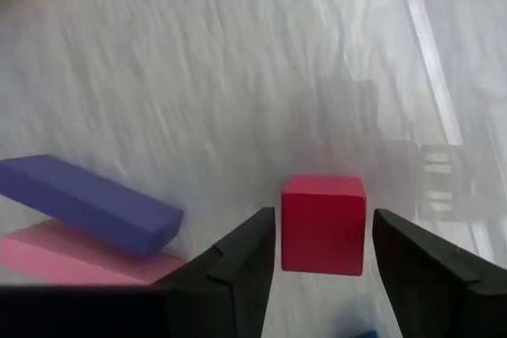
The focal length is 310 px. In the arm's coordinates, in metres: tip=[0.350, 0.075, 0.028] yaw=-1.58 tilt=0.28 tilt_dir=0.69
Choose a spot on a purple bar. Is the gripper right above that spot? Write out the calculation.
Purple bar: pixel (86, 201)
Where the gripper would land: (327, 220)
Offset right in the image: about -0.100 m
Offset up in the image: about 0.003 m
Image right, in the arm's axes = (cos(yaw), sin(yaw)) = (cos(-1.58), sin(-1.58)) = (-0.009, -1.000)
Image up, in the arm's axes = (-sin(yaw), cos(yaw)) = (1.000, -0.009)
Move = offset right * image right + offset up * image up = -0.100 * (-0.009, -1.000) + 0.003 * (1.000, -0.009) = (0.004, 0.100) m
Goal = tip + move = (0.350, 0.075) + (0.004, 0.100) = (0.354, 0.175) m
Length of the move = sqrt(0.004^2 + 0.100^2) = 0.100 m
Lined up (within 0.02 m)? 0.100 >= 0.02, so no
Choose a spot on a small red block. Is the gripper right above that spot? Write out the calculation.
Small red block: pixel (323, 236)
Where the gripper would land: (327, 220)
Offset right in the image: about -0.001 m
Offset up in the image: about -0.004 m
Image right, in the arm's axes = (cos(yaw), sin(yaw)) = (cos(-1.58), sin(-1.58)) = (-0.009, -1.000)
Image up, in the arm's axes = (-sin(yaw), cos(yaw)) = (1.000, -0.009)
Move = offset right * image right + offset up * image up = -0.001 * (-0.009, -1.000) + (-0.004) * (1.000, -0.009) = (-0.004, 0.001) m
Goal = tip + move = (0.350, 0.075) + (-0.004, 0.001) = (0.346, 0.076) m
Length of the move = sqrt((-0.004)^2 + 0.001^2) = 0.004 m
Lined up (within 0.02 m)? 0.004 < 0.02, so yes
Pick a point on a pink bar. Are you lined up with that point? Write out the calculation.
Pink bar: pixel (63, 258)
Where the gripper would land: (327, 220)
Offset right in the image: about -0.114 m
Offset up in the image: about -0.023 m
Image right, in the arm's axes = (cos(yaw), sin(yaw)) = (cos(-1.58), sin(-1.58)) = (-0.009, -1.000)
Image up, in the arm's axes = (-sin(yaw), cos(yaw)) = (1.000, -0.009)
Move = offset right * image right + offset up * image up = -0.114 * (-0.009, -1.000) + (-0.023) * (1.000, -0.009) = (-0.022, 0.114) m
Goal = tip + move = (0.350, 0.075) + (-0.022, 0.114) = (0.328, 0.189) m
Length of the move = sqrt((-0.022)^2 + 0.114^2) = 0.116 m
Lined up (within 0.02 m)? 0.116 >= 0.02, so no
